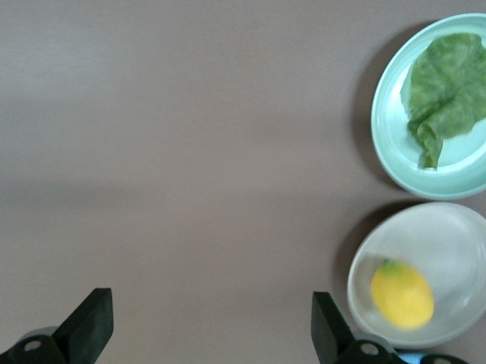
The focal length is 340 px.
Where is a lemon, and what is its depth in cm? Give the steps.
Pixel: (401, 291)
Edges: (383, 314), (422, 275)
Size in the image = sqrt((422 - 383)**2 + (314 - 275)**2) = 55 px
True size ~ 6.5 cm
Distance = focal length * true size / size in the image = 340 * 6.5 / 55 = 40.2 cm
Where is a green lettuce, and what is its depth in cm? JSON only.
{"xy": [454, 93], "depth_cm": 37.5}
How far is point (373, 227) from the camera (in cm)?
42.7
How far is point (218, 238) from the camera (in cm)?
41.8
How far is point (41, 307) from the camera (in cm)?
42.8
